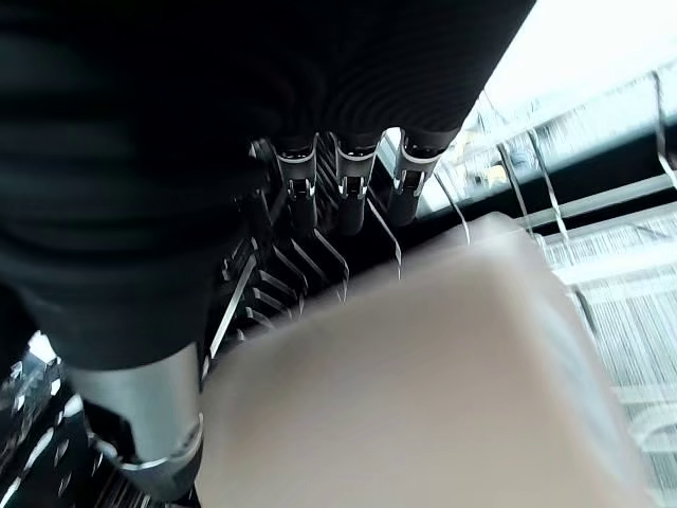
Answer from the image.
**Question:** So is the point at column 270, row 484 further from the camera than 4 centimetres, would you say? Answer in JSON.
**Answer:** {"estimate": true}

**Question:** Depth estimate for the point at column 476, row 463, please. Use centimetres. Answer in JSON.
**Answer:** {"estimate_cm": 8.3}

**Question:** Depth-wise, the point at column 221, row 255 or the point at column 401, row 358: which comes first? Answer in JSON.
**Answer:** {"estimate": "point at column 221, row 255"}

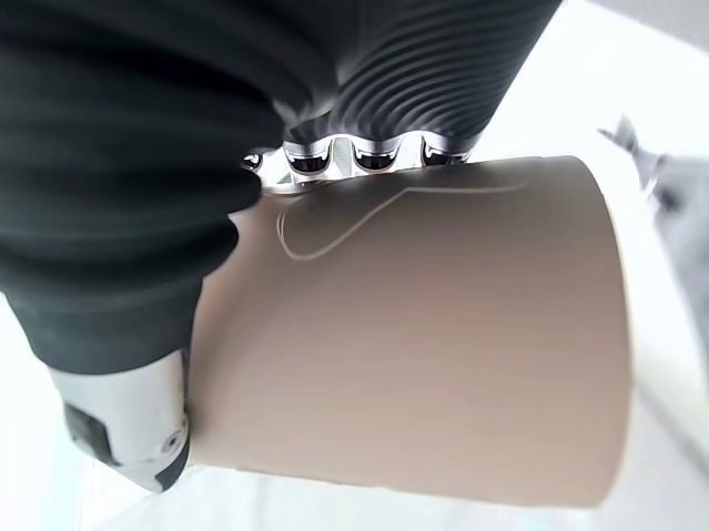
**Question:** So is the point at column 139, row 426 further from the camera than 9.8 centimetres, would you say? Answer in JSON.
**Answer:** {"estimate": false}

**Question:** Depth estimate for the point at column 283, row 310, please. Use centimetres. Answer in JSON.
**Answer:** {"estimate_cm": 9.2}

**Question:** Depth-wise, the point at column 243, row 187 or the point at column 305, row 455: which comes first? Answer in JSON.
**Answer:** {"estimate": "point at column 243, row 187"}

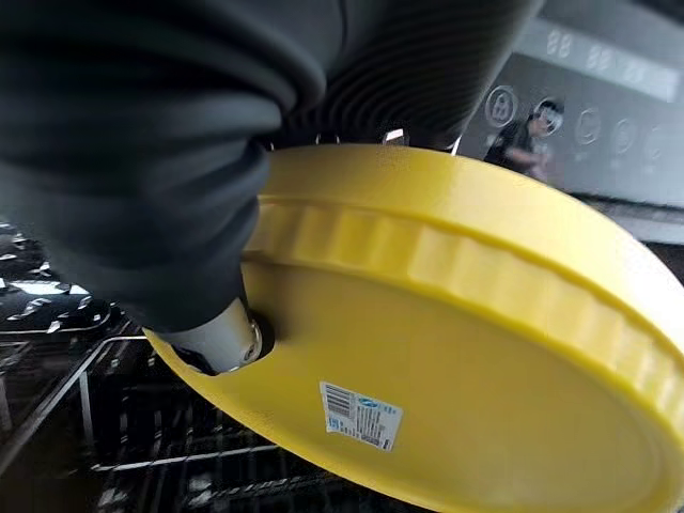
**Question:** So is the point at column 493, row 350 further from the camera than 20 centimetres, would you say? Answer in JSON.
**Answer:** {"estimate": false}

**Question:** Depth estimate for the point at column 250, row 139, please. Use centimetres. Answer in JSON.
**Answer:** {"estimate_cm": 6.0}

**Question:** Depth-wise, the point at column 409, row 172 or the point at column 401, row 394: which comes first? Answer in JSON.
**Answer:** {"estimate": "point at column 409, row 172"}

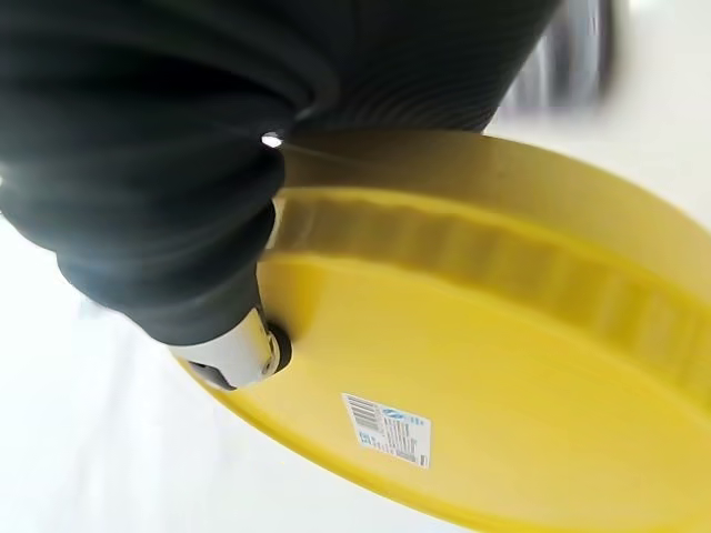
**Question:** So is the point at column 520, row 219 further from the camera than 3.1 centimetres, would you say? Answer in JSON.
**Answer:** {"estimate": true}

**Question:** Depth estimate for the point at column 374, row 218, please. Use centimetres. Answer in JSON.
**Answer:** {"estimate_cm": 7.1}

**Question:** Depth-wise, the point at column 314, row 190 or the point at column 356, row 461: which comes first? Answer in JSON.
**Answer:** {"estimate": "point at column 314, row 190"}

